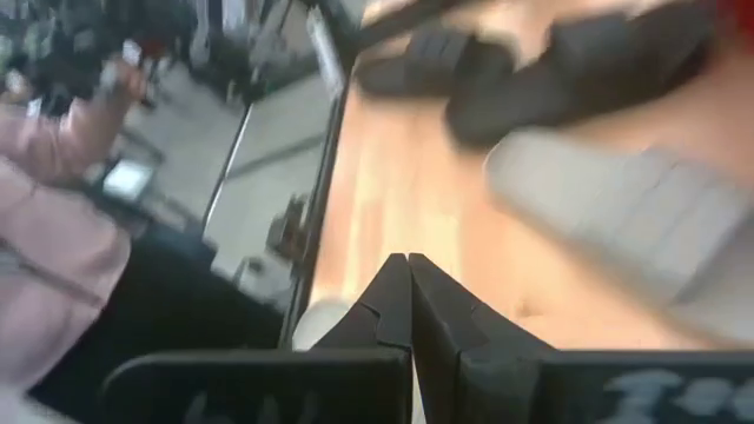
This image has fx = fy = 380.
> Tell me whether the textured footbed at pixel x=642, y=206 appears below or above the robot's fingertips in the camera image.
Above.
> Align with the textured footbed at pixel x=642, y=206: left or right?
Right.
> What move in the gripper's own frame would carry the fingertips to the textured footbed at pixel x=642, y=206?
Right: 190 mm / down: 43 mm / forward: 173 mm.
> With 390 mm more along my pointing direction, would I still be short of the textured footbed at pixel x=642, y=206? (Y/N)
N.
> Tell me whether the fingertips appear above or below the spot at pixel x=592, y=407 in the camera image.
Above.
